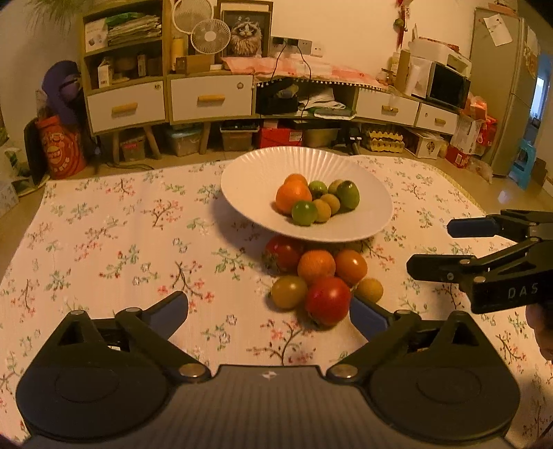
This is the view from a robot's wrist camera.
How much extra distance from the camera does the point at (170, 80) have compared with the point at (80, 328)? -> In this image, the point at (170, 80) is behind the point at (80, 328) by roughly 811 millimeters.
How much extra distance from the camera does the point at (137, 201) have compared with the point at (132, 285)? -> In this image, the point at (137, 201) is behind the point at (132, 285) by roughly 97 millimeters.
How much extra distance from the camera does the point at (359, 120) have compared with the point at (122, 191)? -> In this image, the point at (359, 120) is behind the point at (122, 191) by roughly 886 millimeters.
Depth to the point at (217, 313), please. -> Relative to the camera, the point at (217, 313) sits at a depth of 210 millimeters.
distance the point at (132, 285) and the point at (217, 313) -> Going straight from the point at (132, 285) to the point at (217, 313) covers 89 millimeters.
